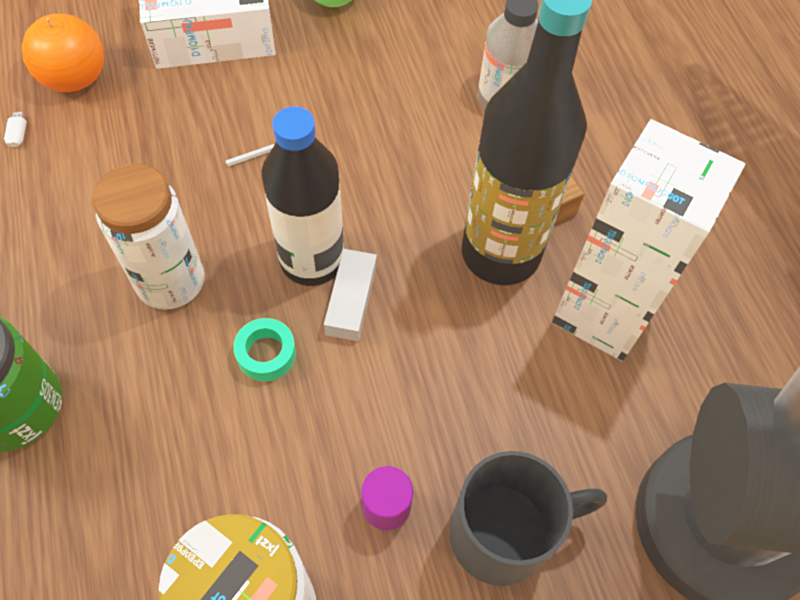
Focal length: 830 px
At what distance from the camera does the bottle @ (527, 152) appear? Answer: ~58.8 centimeters
Need to know if the cylinder @ (387, 497) is further from the camera than the spot at (269, 586). Answer yes or no. Answer: yes
Tell me how far into the scene the spot at (663, 409) sits, measured from the camera. Answer: ~70.5 centimeters
Tell me if the spot at (498, 465) is farther away than the plug @ (15, 130). Answer yes or no. Answer: no
